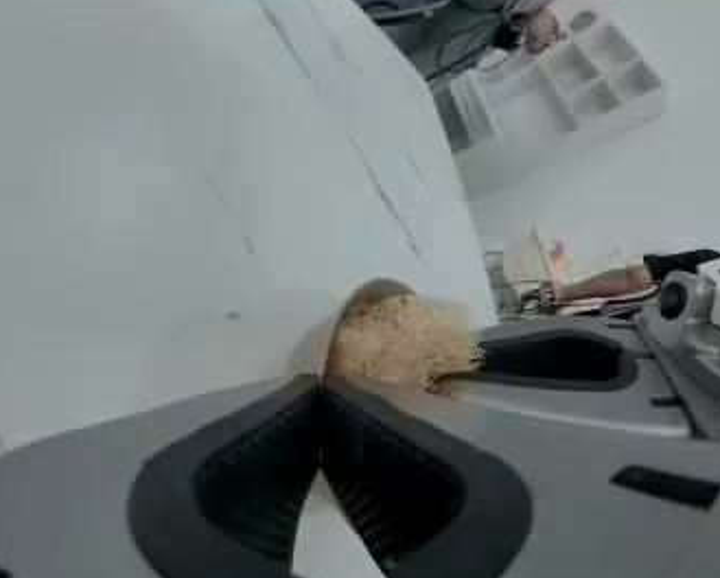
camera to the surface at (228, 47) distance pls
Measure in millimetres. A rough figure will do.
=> 169
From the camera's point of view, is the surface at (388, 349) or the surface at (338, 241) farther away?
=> surface at (338, 241)
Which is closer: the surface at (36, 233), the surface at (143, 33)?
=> surface at (36, 233)
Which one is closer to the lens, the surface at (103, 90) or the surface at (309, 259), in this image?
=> surface at (103, 90)
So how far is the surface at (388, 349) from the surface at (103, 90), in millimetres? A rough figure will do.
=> 166
